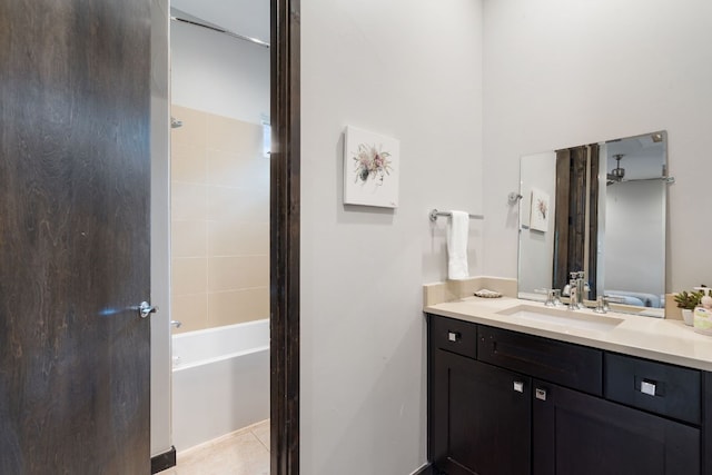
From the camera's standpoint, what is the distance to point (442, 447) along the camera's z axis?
5.24 feet

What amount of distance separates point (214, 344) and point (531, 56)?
9.58 feet

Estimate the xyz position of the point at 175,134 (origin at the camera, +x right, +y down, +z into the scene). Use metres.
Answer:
(-1.36, -0.78, 2.42)

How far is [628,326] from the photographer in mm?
1322

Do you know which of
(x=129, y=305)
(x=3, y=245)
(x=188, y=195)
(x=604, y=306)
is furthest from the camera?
(x=188, y=195)

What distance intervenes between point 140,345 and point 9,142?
769 millimetres

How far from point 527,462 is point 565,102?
68.7 inches

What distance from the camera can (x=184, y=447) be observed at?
1865 mm

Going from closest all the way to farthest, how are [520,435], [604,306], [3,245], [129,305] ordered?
1. [3,245]
2. [129,305]
3. [520,435]
4. [604,306]

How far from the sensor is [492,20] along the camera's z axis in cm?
203

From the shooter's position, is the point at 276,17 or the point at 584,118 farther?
the point at 584,118

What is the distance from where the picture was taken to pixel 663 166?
1445 millimetres

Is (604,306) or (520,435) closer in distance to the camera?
(520,435)

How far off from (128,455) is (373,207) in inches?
49.1

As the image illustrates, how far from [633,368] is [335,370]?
1037 mm

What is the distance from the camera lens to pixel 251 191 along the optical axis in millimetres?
2809

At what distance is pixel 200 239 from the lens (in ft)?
8.31

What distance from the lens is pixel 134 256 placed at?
3.59ft

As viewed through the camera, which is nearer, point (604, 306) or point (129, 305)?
point (129, 305)

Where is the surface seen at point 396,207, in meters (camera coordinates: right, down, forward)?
(0.19, -0.14, 1.52)

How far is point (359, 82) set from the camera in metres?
1.39

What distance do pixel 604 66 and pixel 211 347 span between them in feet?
10.0

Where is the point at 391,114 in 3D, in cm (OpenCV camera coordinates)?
(16, -58, 151)
